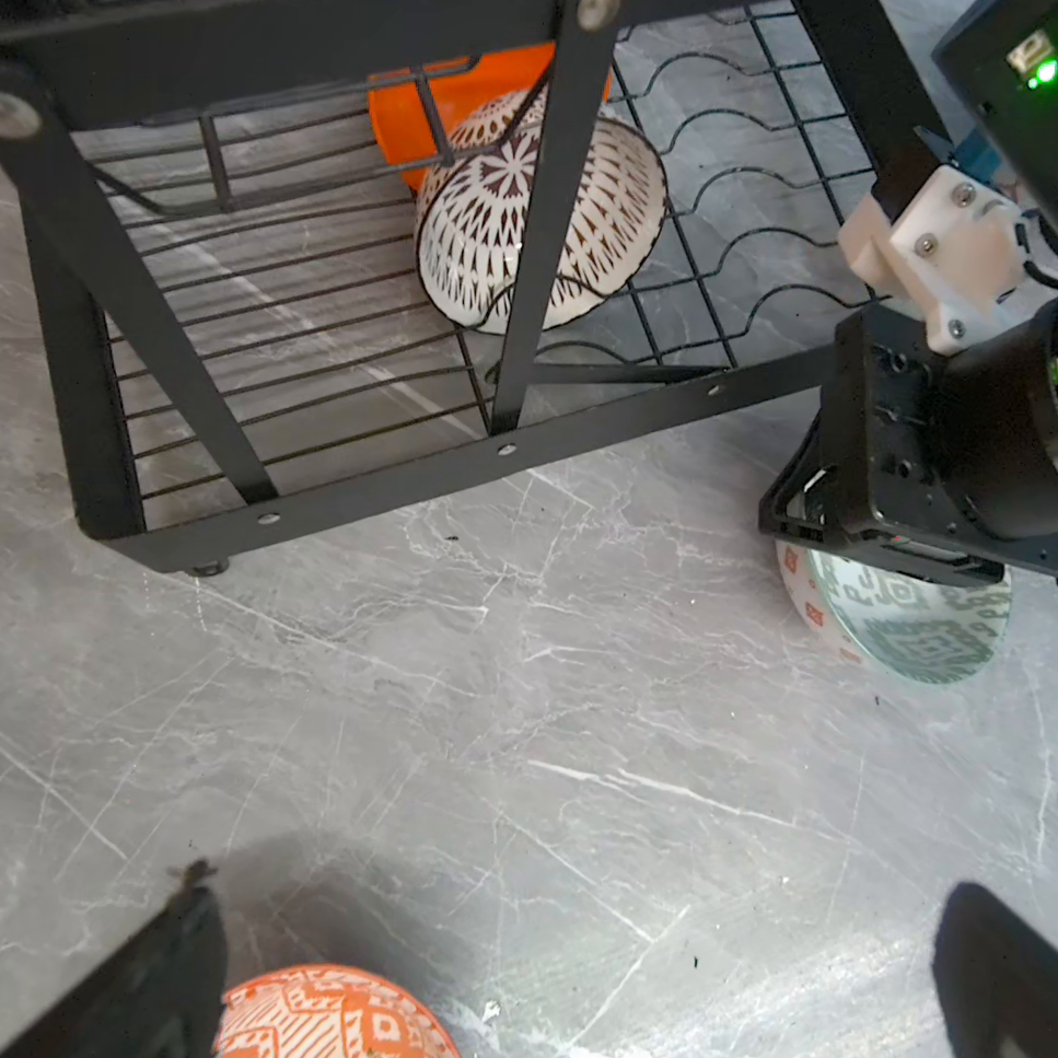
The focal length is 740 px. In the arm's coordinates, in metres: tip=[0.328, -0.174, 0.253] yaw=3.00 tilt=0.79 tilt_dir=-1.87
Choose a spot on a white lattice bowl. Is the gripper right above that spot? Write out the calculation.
White lattice bowl: at (471, 205)
Where the gripper would land: (495, 817)
Error right in the picture ~ -0.020 m
Error up in the picture ~ 0.232 m
Picture right, in the arm's axes = (cos(yaw), sin(yaw)) = (cos(3.00), sin(3.00)) = (-0.990, 0.141)
Picture up, in the arm's axes = (-sin(yaw), cos(yaw)) = (-0.141, -0.990)
Move = error right * picture right + error up * picture up = -0.020 * (-0.990, 0.141) + 0.232 * (-0.141, -0.990) = (-0.013, -0.233) m
Goal = tip + move = (0.328, -0.174) + (-0.013, -0.233) = (0.315, -0.407) m
Distance to move = sqrt((-0.013)**2 + (-0.233)**2) = 0.233 m
Lined up (within 0.02 m)? 0.233 >= 0.02, so no
